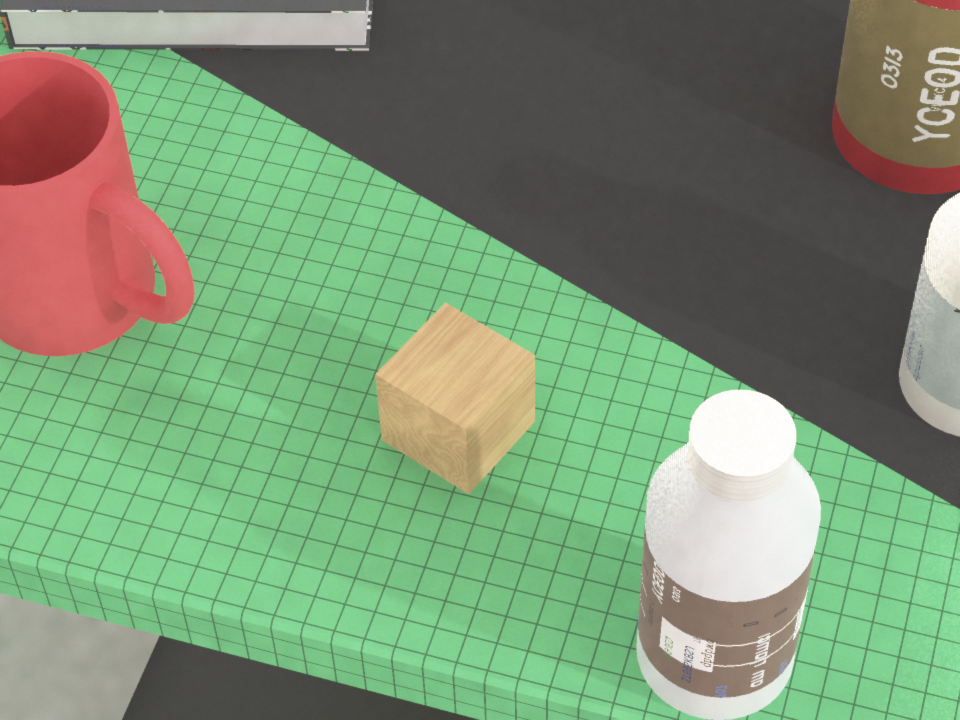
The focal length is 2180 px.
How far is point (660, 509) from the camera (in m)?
0.640
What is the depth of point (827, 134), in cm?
85.3
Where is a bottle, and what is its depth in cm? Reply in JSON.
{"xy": [727, 560], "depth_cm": 62.9}
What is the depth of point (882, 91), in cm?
80.1
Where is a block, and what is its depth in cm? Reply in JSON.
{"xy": [456, 397], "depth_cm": 73.2}
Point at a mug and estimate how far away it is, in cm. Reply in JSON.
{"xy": [75, 215], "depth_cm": 74.1}
